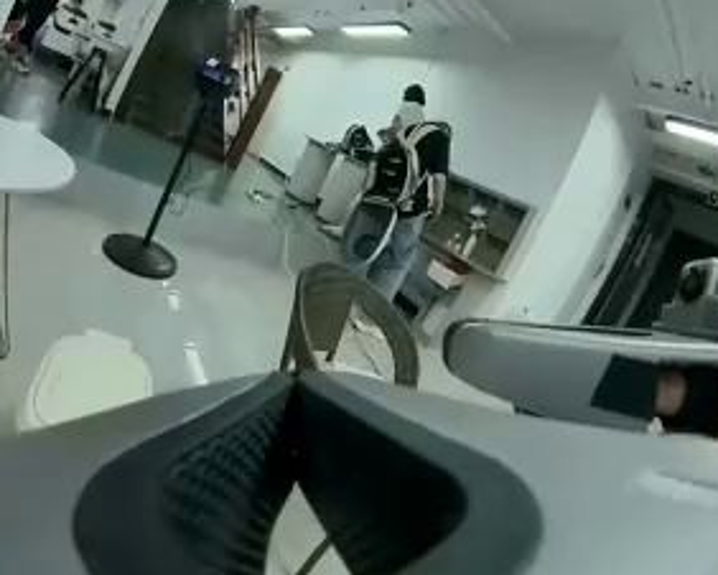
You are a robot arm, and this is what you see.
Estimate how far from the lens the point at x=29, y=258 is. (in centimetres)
From the viewpoint of this photo, the point at x=29, y=258 is 127.6 cm away.

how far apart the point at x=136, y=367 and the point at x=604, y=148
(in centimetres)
The distance from the point at x=136, y=367 to the point at x=604, y=148 is 384.2 cm.

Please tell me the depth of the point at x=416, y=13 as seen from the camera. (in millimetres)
Measured from the camera, the point at x=416, y=13 is 3693 mm away.

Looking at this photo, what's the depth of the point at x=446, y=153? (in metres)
In camera coordinates, the point at x=446, y=153 has a depth of 2.313 m.

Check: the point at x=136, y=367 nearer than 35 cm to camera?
no

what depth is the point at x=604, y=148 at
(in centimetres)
The point at x=604, y=148 lies at roughly 310.5 cm from the camera.

